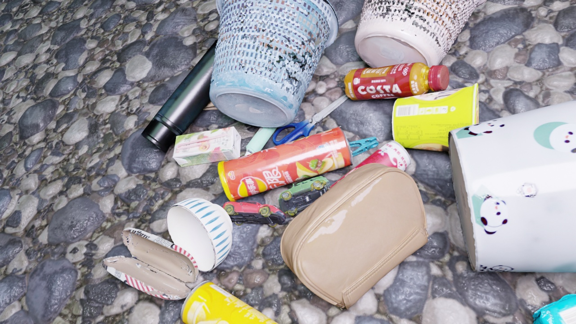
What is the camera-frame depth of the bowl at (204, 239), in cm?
65.4
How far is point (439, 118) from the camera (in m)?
0.601
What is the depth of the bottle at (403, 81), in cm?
71.1
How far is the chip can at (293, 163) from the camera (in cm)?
69.1
